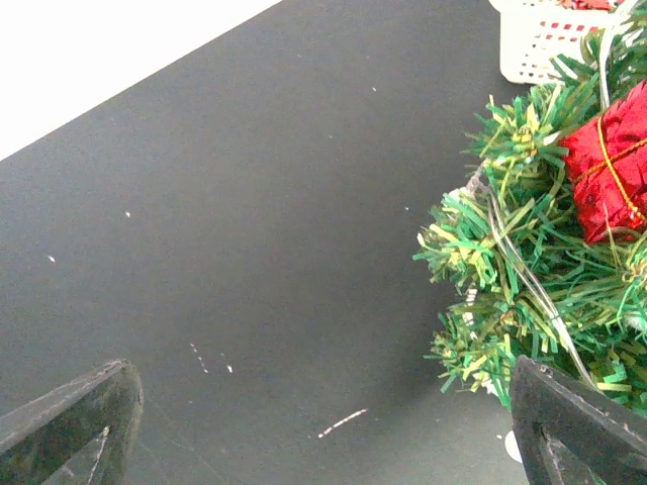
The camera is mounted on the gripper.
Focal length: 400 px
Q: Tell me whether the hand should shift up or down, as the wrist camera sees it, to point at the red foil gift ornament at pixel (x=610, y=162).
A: For the fingers to point right at the red foil gift ornament at pixel (x=610, y=162), the wrist-cam view says move up.
